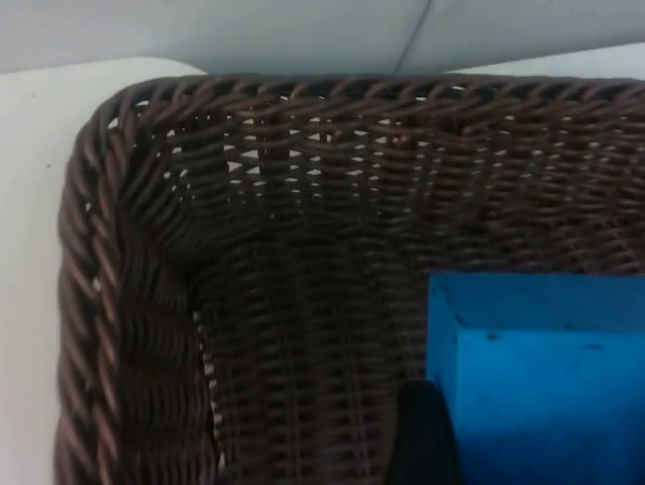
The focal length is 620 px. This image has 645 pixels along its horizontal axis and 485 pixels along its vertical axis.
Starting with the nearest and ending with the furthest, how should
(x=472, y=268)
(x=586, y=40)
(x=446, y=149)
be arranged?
(x=446, y=149) < (x=472, y=268) < (x=586, y=40)

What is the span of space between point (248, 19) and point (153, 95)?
0.327 ft

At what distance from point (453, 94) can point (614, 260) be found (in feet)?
0.37

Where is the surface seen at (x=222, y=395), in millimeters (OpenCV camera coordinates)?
(-34, 53, 212)

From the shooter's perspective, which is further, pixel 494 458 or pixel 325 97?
pixel 325 97

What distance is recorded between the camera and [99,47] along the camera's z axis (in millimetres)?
260

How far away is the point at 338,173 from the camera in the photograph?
0.725ft

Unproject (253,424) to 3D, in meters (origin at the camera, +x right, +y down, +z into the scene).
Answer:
(-0.023, 0.062, 0.211)

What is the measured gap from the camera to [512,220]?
260mm

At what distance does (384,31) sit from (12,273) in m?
0.20

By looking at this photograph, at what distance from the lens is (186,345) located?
21.1cm

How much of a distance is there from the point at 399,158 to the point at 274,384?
0.09 m

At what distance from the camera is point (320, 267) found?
0.778 ft

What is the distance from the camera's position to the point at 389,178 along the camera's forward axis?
0.23 metres

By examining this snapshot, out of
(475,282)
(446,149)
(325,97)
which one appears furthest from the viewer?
(446,149)

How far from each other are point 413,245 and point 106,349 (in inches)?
5.15

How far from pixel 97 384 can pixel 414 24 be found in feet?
0.77

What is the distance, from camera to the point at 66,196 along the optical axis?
17.4 centimetres

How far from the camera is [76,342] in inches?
6.27

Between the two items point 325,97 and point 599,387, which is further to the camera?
point 325,97

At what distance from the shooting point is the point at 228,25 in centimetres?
27.0

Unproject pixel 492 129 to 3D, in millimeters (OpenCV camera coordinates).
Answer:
(60, -40, 219)

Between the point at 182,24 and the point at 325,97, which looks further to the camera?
the point at 182,24
